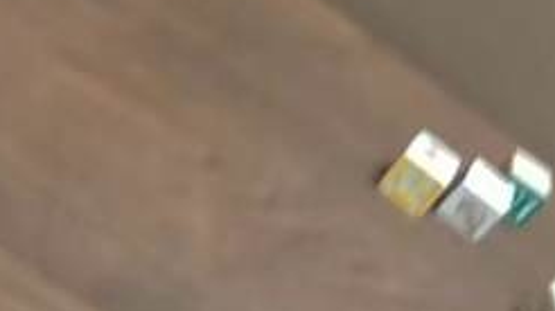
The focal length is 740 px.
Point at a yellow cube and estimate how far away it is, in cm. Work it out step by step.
Position in the image: (418, 179)
Edges: (397, 204), (445, 144)
Apparent size = sqrt((445 - 397)^2 + (204 - 144)^2) = 77 px
True size: about 4.5 cm
Depth = focal length * true size / apparent size = 740 * 4.5 / 77 = 43.2 cm
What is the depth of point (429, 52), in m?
0.591
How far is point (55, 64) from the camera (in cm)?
34.8
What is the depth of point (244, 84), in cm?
42.6
